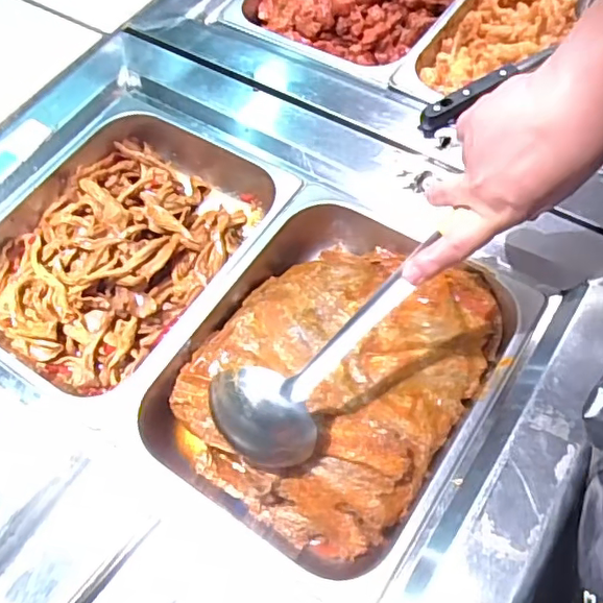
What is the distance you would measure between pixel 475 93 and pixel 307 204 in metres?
0.220

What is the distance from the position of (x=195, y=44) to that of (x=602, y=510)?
653 mm

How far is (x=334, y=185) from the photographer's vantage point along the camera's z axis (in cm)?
61.8

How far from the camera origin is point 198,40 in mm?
734

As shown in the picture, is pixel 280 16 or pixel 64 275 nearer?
pixel 64 275

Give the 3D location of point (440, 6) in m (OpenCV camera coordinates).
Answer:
(0.178, -0.376, 0.761)

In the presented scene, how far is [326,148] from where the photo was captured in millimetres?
633

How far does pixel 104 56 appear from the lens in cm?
73.3

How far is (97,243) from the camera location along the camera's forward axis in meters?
0.625

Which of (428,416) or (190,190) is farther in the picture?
(190,190)

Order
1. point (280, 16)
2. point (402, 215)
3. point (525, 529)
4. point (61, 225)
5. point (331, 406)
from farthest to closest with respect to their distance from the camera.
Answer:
point (280, 16)
point (61, 225)
point (402, 215)
point (331, 406)
point (525, 529)

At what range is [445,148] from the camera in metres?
0.620

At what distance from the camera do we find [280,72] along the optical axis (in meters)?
0.696

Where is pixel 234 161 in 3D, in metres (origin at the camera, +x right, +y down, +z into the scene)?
(-0.075, -0.157, 0.668)

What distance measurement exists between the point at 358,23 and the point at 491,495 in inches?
23.47

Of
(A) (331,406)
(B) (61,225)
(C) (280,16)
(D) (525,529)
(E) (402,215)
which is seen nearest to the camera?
(D) (525,529)

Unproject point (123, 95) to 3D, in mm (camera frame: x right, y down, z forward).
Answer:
(-210, -243, 703)

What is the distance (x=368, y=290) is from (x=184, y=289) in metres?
0.190

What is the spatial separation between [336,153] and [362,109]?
2.81 inches

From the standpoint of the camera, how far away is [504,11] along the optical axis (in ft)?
2.500

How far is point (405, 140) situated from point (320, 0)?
0.261 metres

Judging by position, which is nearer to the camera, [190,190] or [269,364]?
[269,364]

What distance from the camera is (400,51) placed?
768 millimetres
